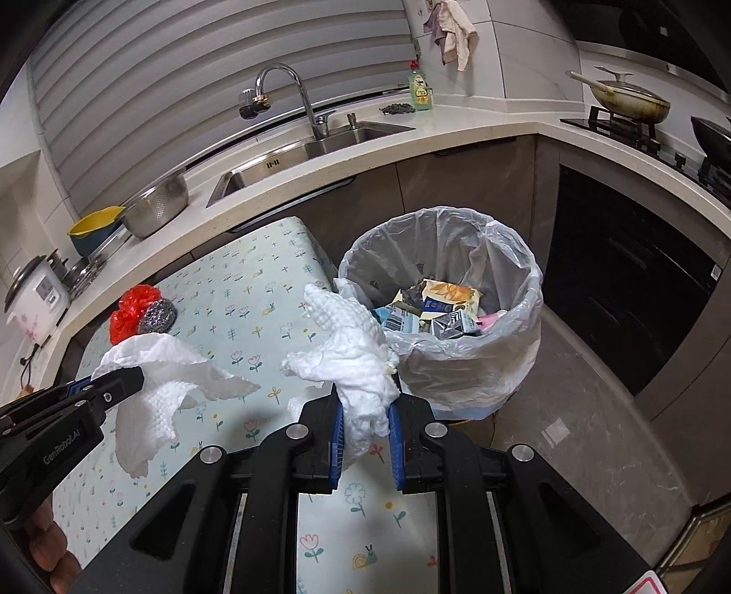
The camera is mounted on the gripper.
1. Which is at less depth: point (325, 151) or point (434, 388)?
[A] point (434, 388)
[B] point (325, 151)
A
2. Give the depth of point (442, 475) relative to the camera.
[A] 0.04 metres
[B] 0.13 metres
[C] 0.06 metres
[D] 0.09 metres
C
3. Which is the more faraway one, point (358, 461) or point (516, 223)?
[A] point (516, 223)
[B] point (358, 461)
A
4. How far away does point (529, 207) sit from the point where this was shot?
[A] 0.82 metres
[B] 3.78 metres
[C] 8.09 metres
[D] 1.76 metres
A
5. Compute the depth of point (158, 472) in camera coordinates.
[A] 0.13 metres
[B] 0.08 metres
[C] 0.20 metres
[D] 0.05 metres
C
